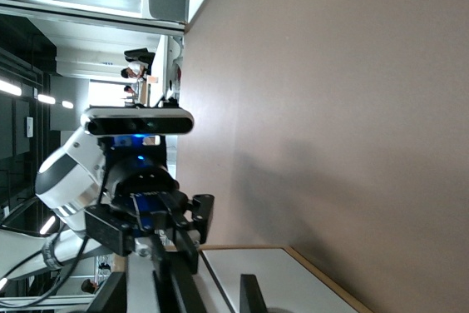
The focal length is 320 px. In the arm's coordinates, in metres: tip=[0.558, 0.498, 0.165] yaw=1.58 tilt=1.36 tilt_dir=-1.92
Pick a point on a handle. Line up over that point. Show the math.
Handle: at (186, 312)
Spot straight below the gripper: (442, 277)
Error right in the image ≈ -0.017 m
Error up in the image ≈ -0.014 m
Image right, in the arm's axes = (cos(yaw), sin(yaw)) = (cos(1.58), sin(1.58)) = (-0.009, 1.000)
Image up, in the arm's axes = (-sin(yaw), cos(yaw)) = (-1.000, -0.009)
Move = error right × image right + error up × image up = -0.017 × (-0.009, 1.000) + (-0.014) × (-1.000, -0.009) = (0.014, -0.017) m
Target = tip + move = (0.558, 0.498) + (0.014, -0.017) = (0.572, 0.481) m
Length of the move = √(0.014² + (-0.017)²) = 0.022 m
Lined up before the move (within 0.02 m)? 0.022 ≥ 0.02, so no
